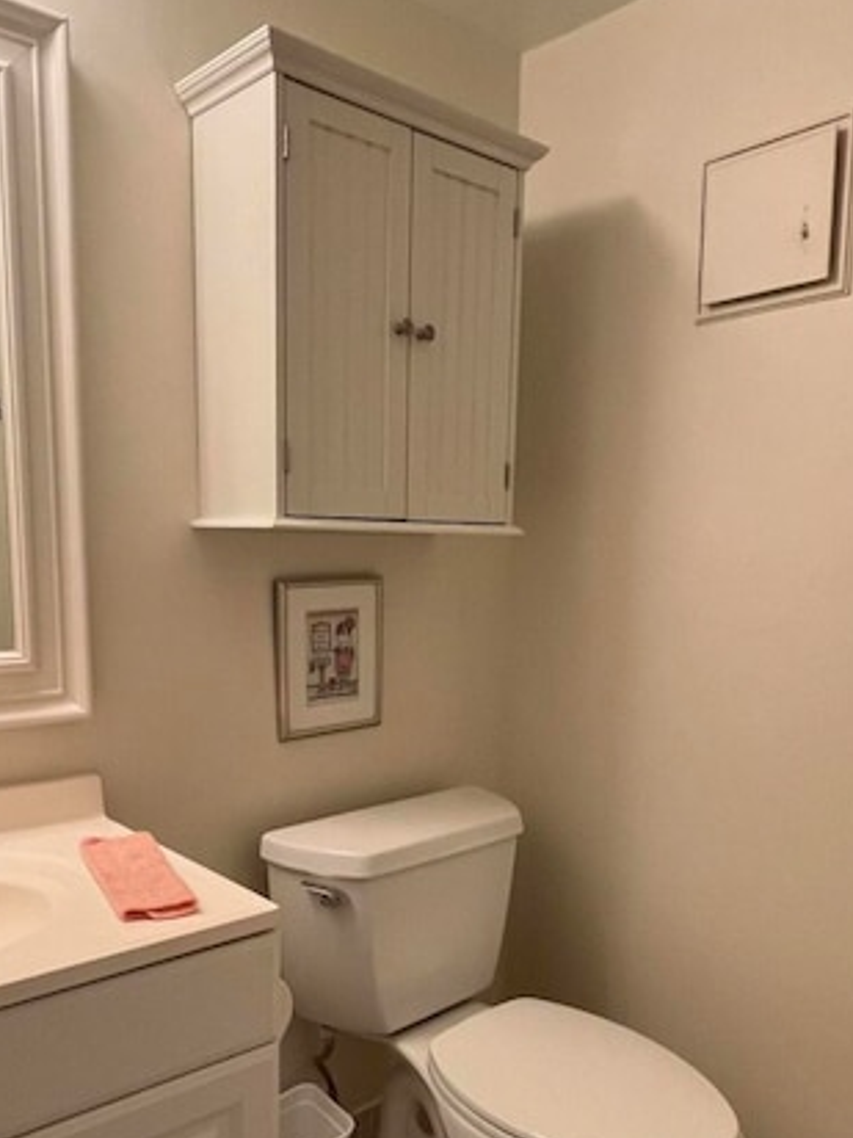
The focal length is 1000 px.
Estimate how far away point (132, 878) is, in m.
1.224
